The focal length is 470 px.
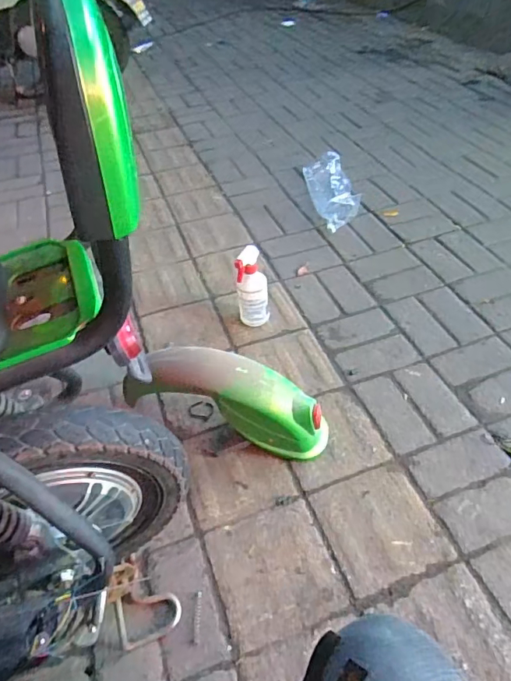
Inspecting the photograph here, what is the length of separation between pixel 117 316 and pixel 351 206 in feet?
4.186

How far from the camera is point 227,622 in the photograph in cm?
72.3

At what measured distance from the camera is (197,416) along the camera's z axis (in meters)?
0.991

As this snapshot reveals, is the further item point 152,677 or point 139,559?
point 139,559

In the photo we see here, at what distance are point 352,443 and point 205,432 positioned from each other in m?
0.301

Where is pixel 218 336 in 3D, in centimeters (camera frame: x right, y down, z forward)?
(-9.2, -1.1, 116.3)

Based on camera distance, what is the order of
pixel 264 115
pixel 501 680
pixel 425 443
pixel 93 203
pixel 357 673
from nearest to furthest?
pixel 93 203, pixel 357 673, pixel 501 680, pixel 425 443, pixel 264 115

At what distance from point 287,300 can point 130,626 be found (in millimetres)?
804

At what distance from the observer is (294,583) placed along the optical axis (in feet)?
2.495

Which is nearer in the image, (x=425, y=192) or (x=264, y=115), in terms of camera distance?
(x=425, y=192)

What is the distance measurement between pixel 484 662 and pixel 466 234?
3.618ft

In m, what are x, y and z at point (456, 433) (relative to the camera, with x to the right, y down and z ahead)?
(0.407, 0.188, 0.945)

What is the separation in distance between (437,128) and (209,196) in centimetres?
104.6

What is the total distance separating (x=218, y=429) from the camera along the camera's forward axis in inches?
38.14

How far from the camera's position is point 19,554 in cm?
50.9

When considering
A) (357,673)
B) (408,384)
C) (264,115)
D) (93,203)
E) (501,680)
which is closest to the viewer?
(93,203)

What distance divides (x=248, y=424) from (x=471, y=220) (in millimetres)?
1077

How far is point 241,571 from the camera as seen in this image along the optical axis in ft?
2.543

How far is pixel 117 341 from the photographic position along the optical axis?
398mm

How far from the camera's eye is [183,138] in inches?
79.58

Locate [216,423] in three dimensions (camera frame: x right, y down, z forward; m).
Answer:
(-0.083, 0.174, 0.982)

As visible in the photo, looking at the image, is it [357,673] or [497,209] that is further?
[497,209]

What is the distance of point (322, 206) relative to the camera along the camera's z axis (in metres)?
1.510
